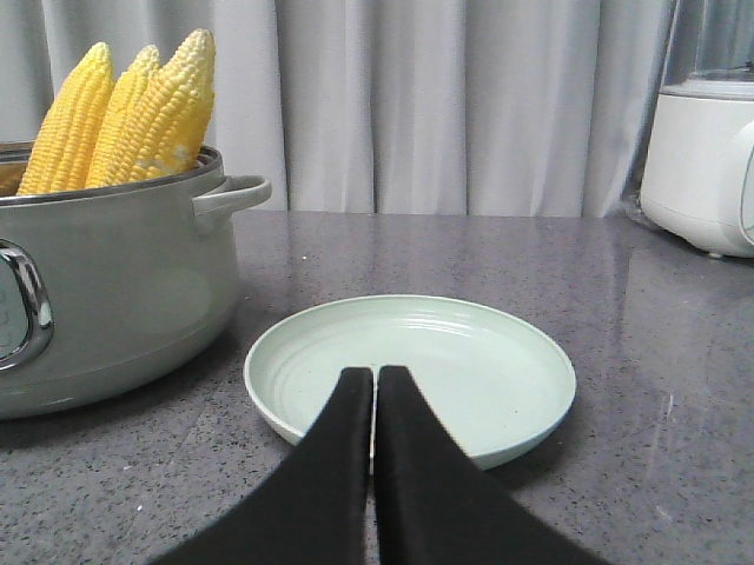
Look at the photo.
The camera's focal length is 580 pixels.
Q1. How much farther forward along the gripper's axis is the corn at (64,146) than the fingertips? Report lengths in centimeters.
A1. 34.4

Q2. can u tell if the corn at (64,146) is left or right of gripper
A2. left

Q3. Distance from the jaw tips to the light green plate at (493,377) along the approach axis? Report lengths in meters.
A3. 0.221

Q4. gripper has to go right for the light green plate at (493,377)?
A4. yes

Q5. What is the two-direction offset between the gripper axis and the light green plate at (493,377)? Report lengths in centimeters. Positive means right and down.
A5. [7.6, 13.3]

